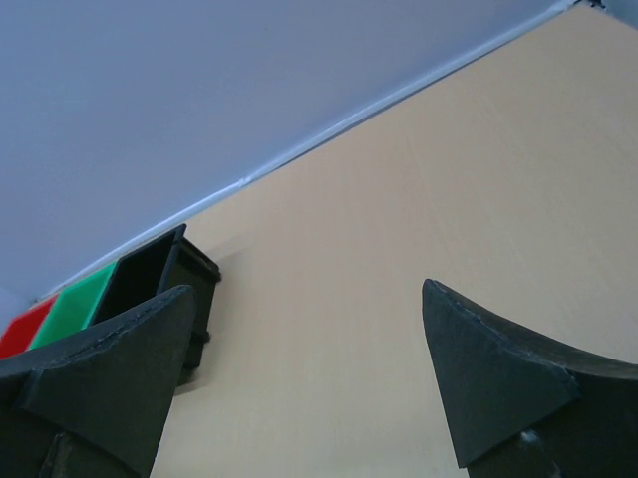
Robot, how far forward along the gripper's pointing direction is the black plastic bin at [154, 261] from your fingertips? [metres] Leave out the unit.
0.230
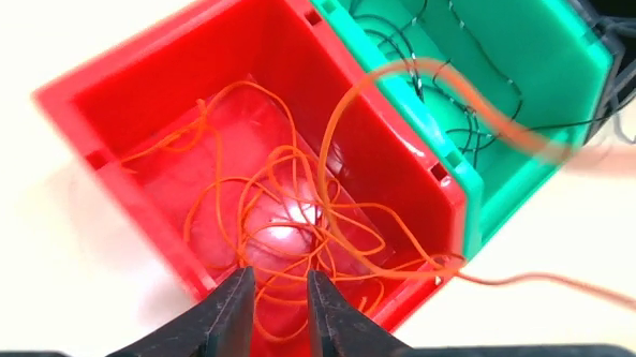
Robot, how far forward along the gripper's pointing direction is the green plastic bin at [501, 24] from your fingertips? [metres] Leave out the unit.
0.168
